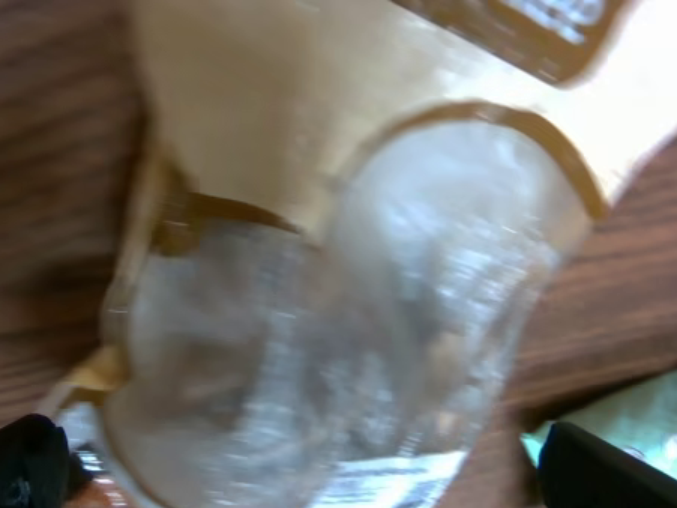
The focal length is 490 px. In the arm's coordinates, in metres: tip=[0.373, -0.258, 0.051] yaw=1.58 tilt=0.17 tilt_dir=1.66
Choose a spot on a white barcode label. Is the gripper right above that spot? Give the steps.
White barcode label: at (383, 490)
Where the gripper would land: (278, 380)
Error right in the image: about 0.030 m
Error up in the image: about -0.043 m
Image right, in the arm's axes = (cos(yaw), sin(yaw)) = (cos(1.58), sin(1.58)) = (-0.009, 1.000)
Image up, in the arm's axes = (-sin(yaw), cos(yaw)) = (-1.000, -0.009)
Move = error right * image right + error up * image up = 0.030 * (-0.009, 1.000) + (-0.043) * (-1.000, -0.009) = (0.043, 0.030) m
Target = tip + move = (0.373, -0.258) + (0.043, 0.030) = (0.416, -0.228) m
Distance to move = sqrt(0.043^2 + 0.030^2) = 0.052 m
Lined up (within 0.02 m)? 0.052 >= 0.02, so no
